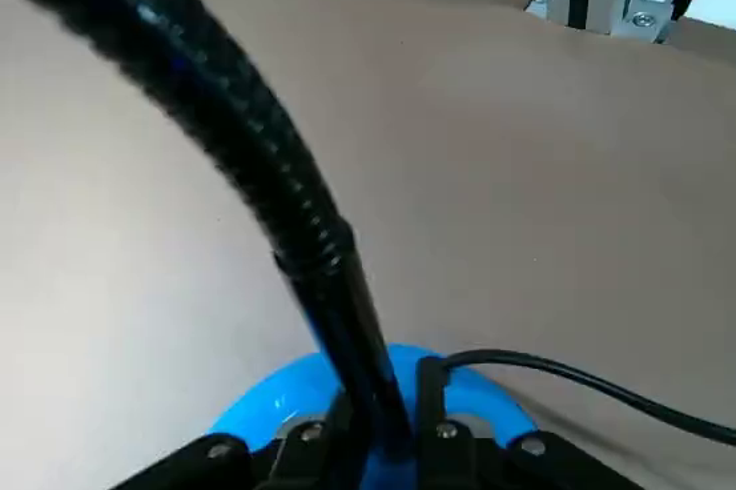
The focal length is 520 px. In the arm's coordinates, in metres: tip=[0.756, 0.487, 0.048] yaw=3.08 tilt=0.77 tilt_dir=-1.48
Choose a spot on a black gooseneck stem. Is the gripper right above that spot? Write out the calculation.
Black gooseneck stem: pixel (258, 172)
Where the gripper would land: (409, 403)
Offset right in the picture ~ 0.008 m (measured in the arm's xy plane; from this camera angle, the point appears left of the landing spot)
Offset up in the picture ~ -0.015 m (measured in the arm's xy plane; from this camera angle, the point appears above the landing spot)
Picture right, in the arm's axes = (cos(yaw), sin(yaw)) = (cos(3.08), sin(3.08)) = (-0.998, 0.062)
Picture up, in the arm's axes = (-sin(yaw), cos(yaw)) = (-0.062, -0.998)
Move = offset right * picture right + offset up * picture up = 0.008 * (-0.998, 0.062) + (-0.015) * (-0.062, -0.998) = (-0.007, 0.015) m
New position = tip + move = (0.756, 0.487) + (-0.007, 0.015) = (0.749, 0.502) m
Distance to move = sqrt((-0.007)**2 + 0.015**2) = 0.017 m
Lined up (within 0.02 m)? 0.017 < 0.02, so yes
